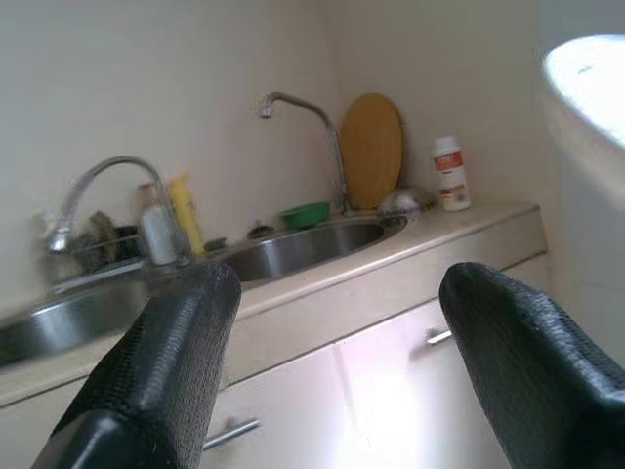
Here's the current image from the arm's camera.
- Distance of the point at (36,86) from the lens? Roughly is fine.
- 843 mm
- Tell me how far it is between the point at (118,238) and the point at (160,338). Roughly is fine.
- 883 mm
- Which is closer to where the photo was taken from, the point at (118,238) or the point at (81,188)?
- the point at (81,188)
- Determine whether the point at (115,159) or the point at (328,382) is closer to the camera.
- the point at (328,382)
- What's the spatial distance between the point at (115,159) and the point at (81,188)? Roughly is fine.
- 86 mm
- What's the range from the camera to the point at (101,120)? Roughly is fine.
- 881 mm
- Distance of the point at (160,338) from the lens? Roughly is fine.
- 64 mm
